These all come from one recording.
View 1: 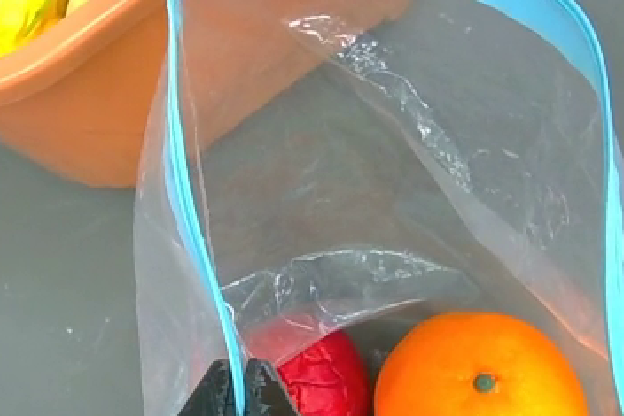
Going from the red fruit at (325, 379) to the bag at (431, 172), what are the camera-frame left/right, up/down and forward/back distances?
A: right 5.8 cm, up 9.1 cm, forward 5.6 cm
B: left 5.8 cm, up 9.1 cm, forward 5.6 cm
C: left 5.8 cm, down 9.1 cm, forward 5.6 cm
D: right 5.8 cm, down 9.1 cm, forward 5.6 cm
A: right 5.8 cm, up 9.1 cm, forward 5.6 cm
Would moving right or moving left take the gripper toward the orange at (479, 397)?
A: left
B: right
B: right
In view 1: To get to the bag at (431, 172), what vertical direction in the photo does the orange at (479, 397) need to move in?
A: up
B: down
A: up
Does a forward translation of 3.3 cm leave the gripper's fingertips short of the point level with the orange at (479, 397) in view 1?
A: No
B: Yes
B: Yes
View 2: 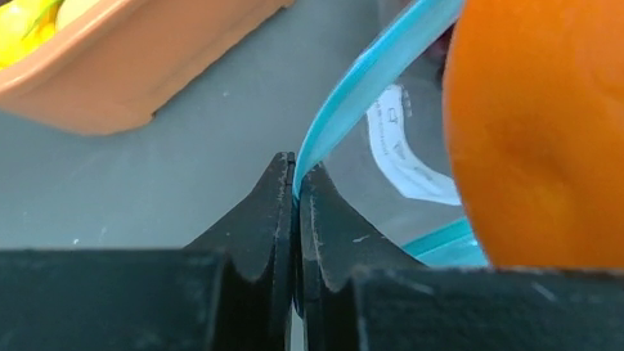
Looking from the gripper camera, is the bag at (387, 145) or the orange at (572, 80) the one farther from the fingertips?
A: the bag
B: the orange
A: the bag
